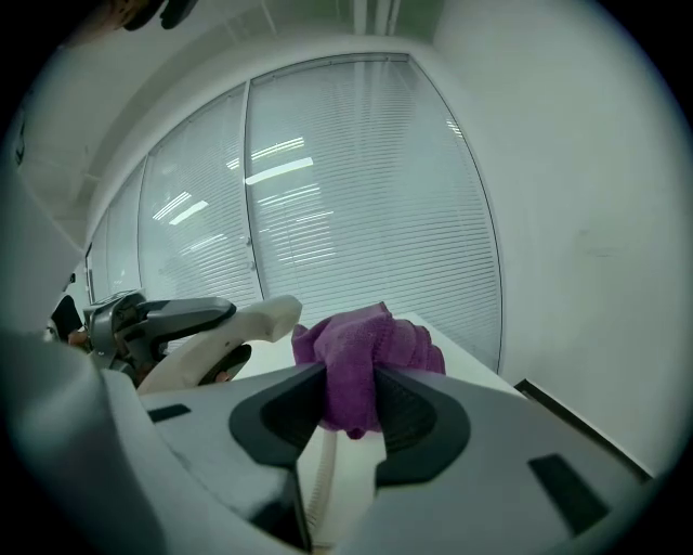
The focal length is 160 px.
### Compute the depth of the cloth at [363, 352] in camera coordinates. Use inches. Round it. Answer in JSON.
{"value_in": 4}

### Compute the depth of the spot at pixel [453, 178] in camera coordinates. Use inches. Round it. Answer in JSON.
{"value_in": 24}

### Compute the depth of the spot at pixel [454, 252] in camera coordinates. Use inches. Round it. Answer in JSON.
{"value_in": 25}

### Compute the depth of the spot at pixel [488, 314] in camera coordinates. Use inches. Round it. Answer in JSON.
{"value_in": 26}

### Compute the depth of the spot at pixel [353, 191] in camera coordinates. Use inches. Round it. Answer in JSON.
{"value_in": 25}

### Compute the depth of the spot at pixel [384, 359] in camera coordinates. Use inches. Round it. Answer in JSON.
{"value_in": 4}

